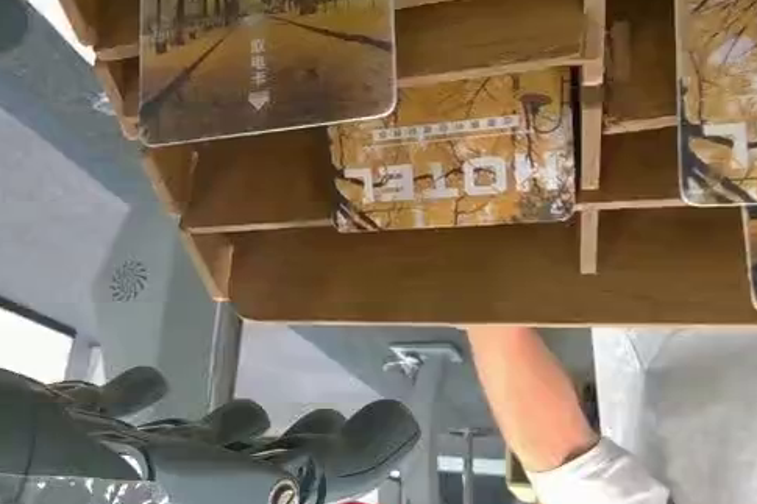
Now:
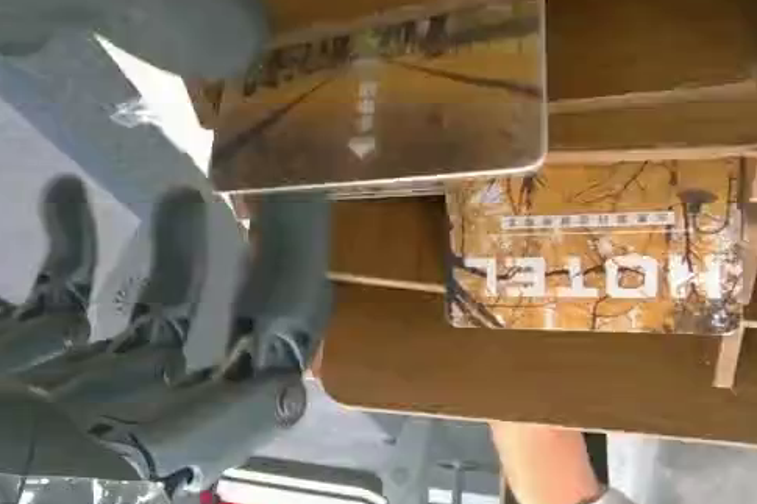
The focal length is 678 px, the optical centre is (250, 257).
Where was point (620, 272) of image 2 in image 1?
[475, 172]
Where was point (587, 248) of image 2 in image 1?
[447, 153]
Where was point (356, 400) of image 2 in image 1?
[266, 315]
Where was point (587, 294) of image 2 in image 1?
[449, 194]
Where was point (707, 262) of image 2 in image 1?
[546, 158]
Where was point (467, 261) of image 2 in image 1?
[346, 172]
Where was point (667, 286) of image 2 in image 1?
[514, 181]
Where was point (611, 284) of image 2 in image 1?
[468, 184]
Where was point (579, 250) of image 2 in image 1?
[441, 155]
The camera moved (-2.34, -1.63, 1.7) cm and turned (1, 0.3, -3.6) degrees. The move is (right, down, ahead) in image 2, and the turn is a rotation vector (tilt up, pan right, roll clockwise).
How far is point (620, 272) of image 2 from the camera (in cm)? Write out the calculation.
In image 1: (475, 172)
Lens distortion: small
Without the rotation = (475, 172) rotated by (-1, -0.3, 3.6) degrees = (475, 198)
Shift in x = 475 - 620 = -145 px
Pixels from centre = 475 - 250 = 225 px
Depth = (focal length × move right - pixels from centre × move ahead) / shift = (678 × (-2.34) - 225 × 1.7) / (-145) = (-1586.52 - 382.5) / (-145) = -1969.02 / (-145) = 13.6 cm
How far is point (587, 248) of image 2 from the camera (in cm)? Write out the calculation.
In image 1: (447, 153)
Lens distortion: small
Without the rotation = (447, 153) rotated by (-1, -0.3, 3.6) degrees = (448, 178)
Shift in x = 448 - 587 = -139 px
Pixels from centre = 448 - 250 = 198 px
Depth = (focal length × move right - pixels from centre × move ahead) / shift = (678 × (-2.34) - 198 × 1.7) / (-139) = (-1586.52 - 336.6) / (-139) = -1923.12 / (-139) = 13.8 cm
